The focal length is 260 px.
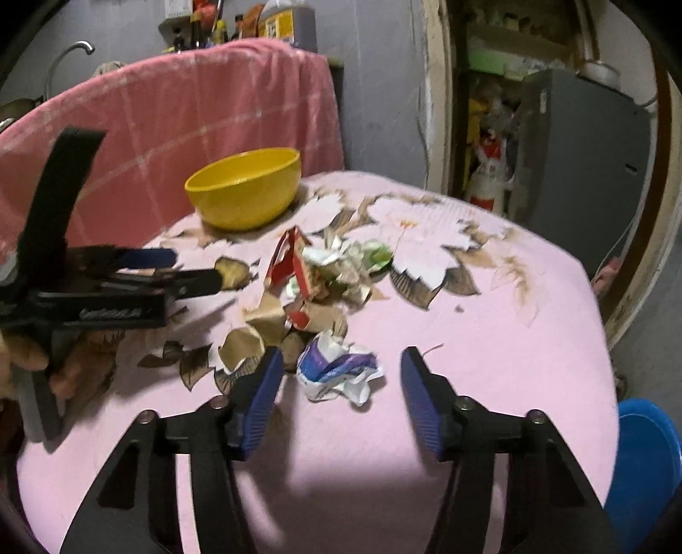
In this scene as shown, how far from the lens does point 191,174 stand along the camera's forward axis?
292 mm

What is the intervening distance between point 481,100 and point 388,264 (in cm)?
151.3

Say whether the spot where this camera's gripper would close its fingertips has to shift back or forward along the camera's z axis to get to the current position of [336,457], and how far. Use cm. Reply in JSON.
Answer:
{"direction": "back", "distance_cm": 3.4}

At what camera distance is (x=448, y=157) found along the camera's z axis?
0.55 metres

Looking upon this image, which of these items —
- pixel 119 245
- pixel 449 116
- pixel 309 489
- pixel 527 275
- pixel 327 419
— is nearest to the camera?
pixel 309 489

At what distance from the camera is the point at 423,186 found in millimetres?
595

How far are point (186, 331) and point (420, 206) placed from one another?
8.57 inches

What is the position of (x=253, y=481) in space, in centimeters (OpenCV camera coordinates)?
(-3.7, 8.6, 8.6)

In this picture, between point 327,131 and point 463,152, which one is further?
point 463,152

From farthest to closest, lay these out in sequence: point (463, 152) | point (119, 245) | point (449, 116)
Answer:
point (463, 152)
point (449, 116)
point (119, 245)

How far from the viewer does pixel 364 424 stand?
10.7 cm

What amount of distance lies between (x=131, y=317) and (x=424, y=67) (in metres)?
0.65

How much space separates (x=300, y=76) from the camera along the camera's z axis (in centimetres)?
36.1

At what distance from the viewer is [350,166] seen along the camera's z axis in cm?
65.0

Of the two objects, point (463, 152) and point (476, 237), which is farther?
point (463, 152)

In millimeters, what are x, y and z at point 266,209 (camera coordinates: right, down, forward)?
(-72, -75, 250)

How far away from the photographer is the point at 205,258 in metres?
0.23

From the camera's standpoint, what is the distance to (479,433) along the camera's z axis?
5.9 centimetres

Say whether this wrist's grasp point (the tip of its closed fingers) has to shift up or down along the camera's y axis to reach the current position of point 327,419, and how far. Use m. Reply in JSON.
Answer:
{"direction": "down", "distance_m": 0.027}

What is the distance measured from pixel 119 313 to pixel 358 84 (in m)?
0.65

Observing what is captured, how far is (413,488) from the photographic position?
0.08 meters

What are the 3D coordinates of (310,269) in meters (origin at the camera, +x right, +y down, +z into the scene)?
(-0.018, -0.009, 0.171)

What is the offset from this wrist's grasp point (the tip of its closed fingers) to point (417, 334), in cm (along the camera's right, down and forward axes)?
(4.4, -0.8, 1.3)

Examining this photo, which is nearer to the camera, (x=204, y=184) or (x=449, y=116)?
(x=204, y=184)

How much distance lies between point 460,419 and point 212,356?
5.38 inches

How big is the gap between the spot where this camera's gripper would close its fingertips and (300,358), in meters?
0.02

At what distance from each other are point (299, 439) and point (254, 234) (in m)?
0.21
